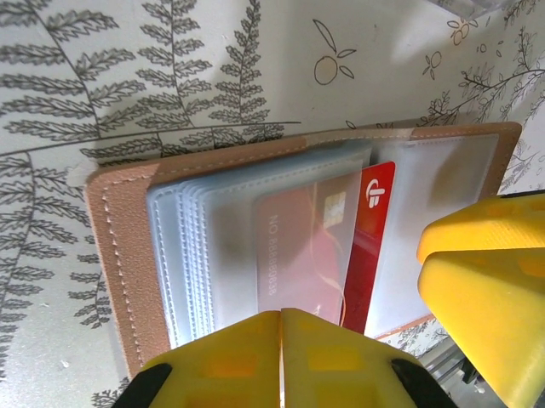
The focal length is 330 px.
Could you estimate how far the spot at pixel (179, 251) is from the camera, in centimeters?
8.3 cm
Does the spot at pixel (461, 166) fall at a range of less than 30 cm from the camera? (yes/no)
yes
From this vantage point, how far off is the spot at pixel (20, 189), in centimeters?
6.5 cm
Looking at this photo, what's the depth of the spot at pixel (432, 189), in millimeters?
130 mm
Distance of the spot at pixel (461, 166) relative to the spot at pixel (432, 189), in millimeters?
17 mm
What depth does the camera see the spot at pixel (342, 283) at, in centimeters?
11.9 cm
